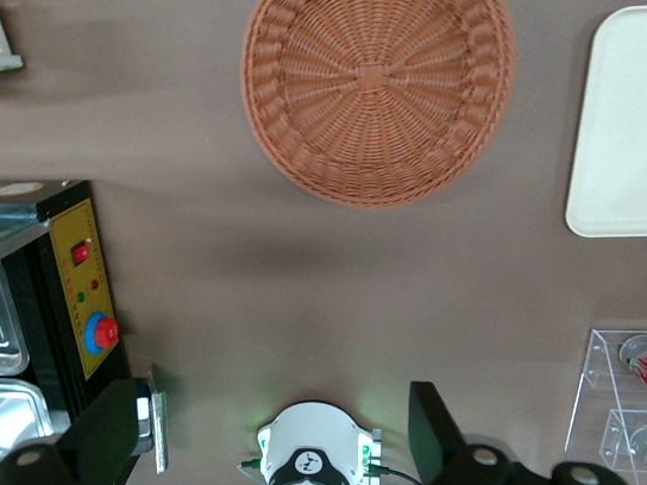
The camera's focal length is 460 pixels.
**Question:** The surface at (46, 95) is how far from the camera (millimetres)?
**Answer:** Depth: 579 millimeters.

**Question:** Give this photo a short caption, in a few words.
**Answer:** Robot gripper above a tabletop with assorted items

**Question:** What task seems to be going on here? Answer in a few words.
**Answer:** Unclear; gripper over a table

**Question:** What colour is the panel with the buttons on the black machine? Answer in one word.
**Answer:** Yellow

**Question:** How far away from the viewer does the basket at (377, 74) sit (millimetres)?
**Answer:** Estimated at 534 millimeters.

